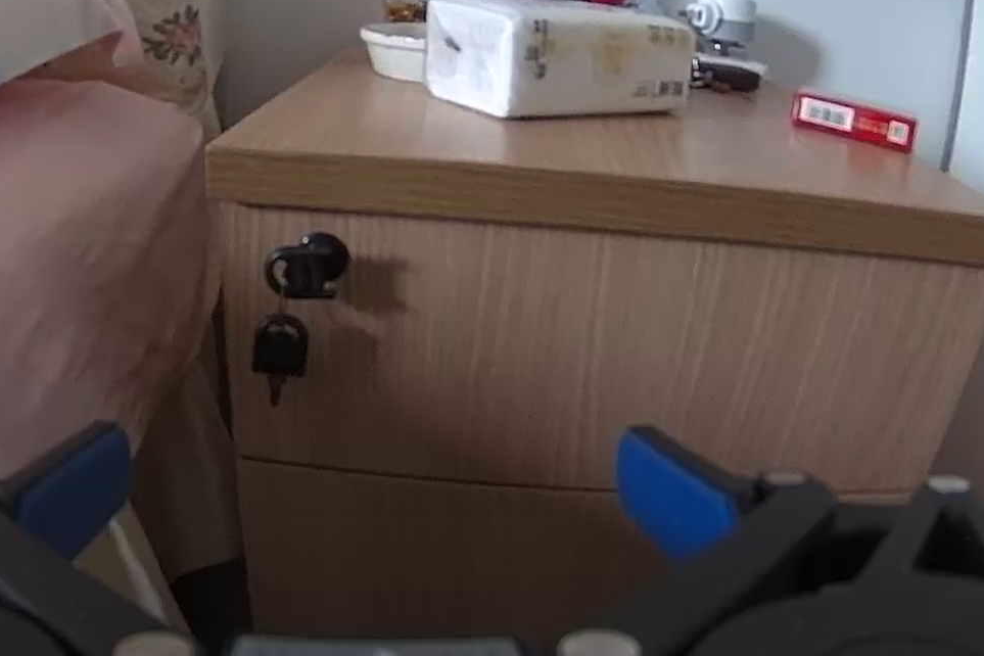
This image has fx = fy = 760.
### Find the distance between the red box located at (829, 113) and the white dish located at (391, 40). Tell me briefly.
roughly 289mm

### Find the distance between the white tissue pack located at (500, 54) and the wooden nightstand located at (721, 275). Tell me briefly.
roughly 153mm

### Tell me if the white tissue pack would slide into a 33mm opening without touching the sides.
no

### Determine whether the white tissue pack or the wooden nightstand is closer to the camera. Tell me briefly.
the wooden nightstand

